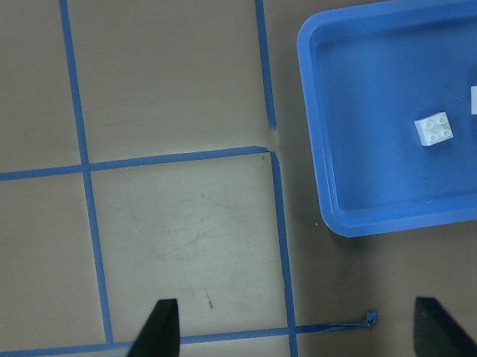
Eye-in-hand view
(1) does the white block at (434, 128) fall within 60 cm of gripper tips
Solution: Yes
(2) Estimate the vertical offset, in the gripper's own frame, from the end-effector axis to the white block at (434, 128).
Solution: 6.5 cm up
